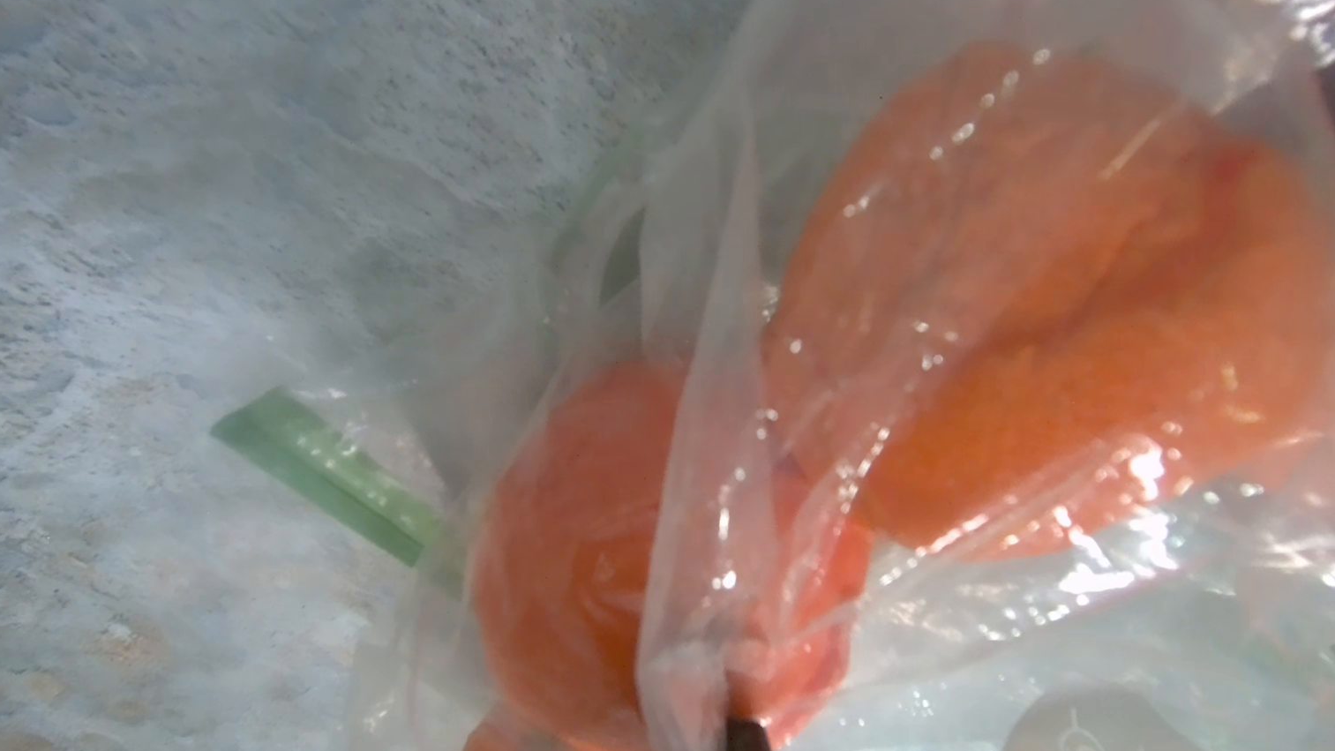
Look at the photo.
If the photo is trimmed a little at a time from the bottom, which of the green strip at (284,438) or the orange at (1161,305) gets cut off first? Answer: the green strip
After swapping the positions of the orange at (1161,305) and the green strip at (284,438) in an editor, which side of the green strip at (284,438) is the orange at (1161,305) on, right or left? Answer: left
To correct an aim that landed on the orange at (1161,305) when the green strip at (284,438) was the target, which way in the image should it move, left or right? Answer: left
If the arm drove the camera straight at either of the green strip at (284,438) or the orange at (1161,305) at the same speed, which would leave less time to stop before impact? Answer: the orange
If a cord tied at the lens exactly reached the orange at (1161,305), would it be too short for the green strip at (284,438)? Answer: yes
